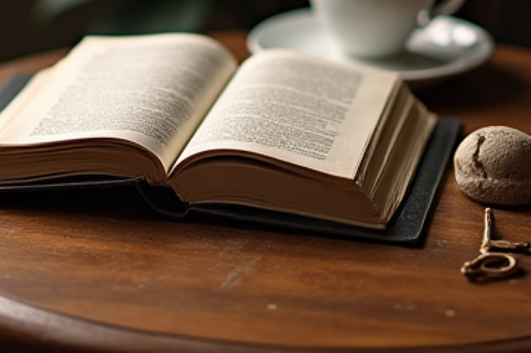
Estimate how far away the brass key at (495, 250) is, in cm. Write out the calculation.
Opposite edges: (492, 209), (465, 277)
Physical span ≈ 4.5 cm
Apparent span = √((492 - 465)² + (277 - 209)²) = 73 px
Focal length ≈ 1250 px
Distance = focal length × physical span / apparent span = 1250 × 4.5 / 73 = 77.1 cm
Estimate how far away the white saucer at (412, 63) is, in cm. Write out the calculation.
Opposite edges: (246, 40), (492, 54)
Physical span ≈ 22.2 cm
Apparent span = √((492 - 246)² + (54 - 40)²) = 246 px
Distance = focal length × physical span / apparent span = 1250 × 22.2 / 246 = 112.8 cm
